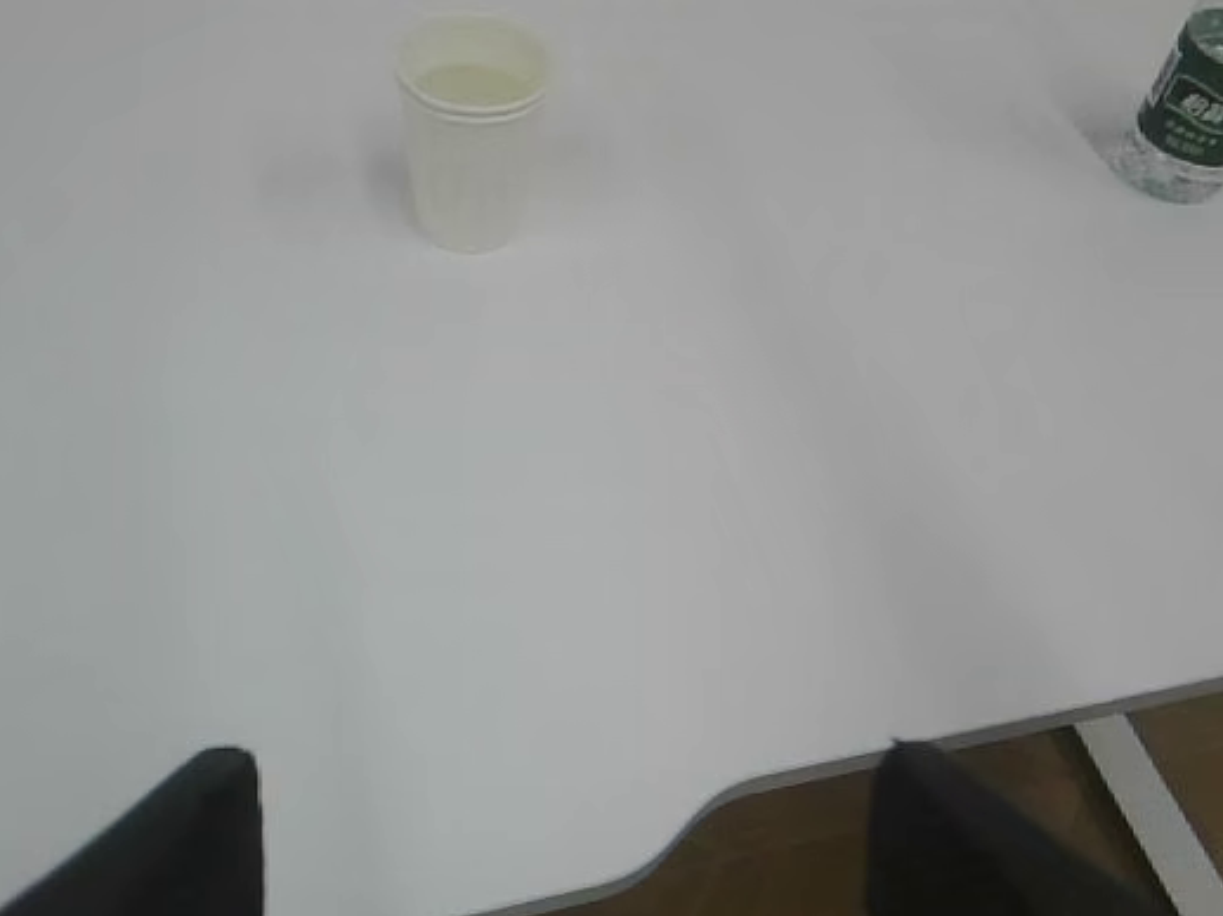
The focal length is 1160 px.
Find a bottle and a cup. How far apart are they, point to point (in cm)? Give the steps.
Bottle: pixel (1205, 100), depth ~ 58.8 cm
Cup: pixel (471, 131), depth ~ 50.9 cm
Difference across the image ~ 36.6 cm
Depth difference = 58.8 - 50.9 = 7.9 cm
Straight-line distance = sqrt(difference across the image**2 + depth difference**2) = sqrt(36.6**2 + 7.9**2) = 37.4 cm
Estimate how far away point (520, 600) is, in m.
0.45
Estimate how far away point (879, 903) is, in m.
0.11
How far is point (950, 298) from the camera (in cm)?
57.0
